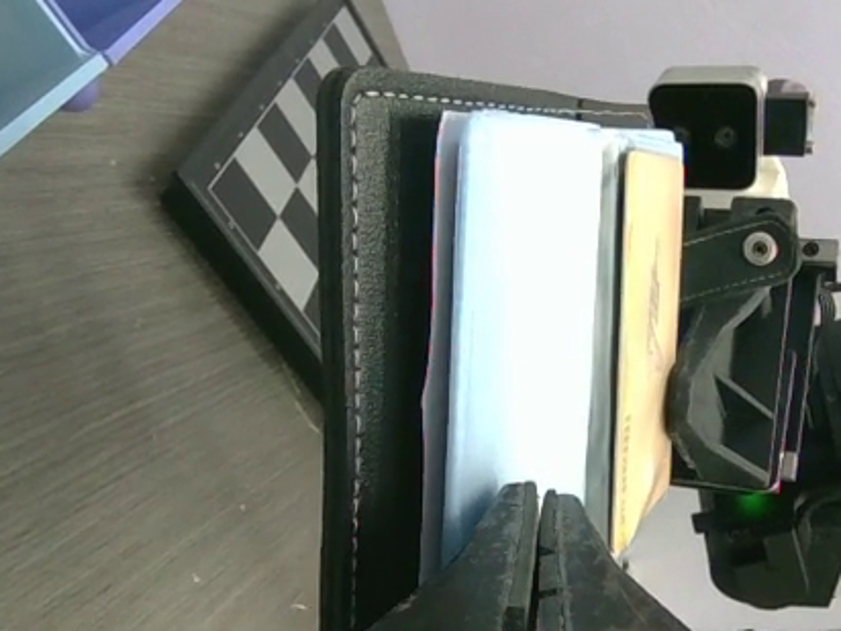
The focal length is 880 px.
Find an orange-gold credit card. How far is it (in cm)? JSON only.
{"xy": [648, 168], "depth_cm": 18.7}
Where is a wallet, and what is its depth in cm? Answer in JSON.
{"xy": [378, 111], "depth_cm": 11.9}
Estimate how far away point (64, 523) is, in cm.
28.5
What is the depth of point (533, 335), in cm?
13.8
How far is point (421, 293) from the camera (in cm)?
12.8
